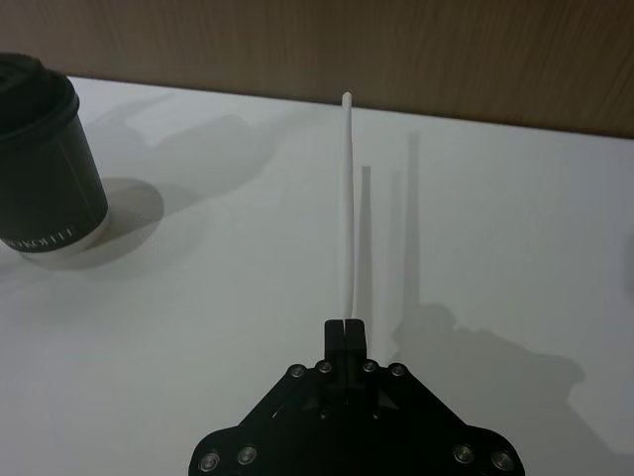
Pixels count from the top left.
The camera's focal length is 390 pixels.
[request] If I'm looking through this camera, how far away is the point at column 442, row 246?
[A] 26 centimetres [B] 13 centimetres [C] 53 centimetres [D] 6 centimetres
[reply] A
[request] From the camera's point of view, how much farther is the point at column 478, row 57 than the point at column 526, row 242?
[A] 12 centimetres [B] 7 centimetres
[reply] B
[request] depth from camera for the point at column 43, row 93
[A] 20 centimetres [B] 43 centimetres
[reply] A
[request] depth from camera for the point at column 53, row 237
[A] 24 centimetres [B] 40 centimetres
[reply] A
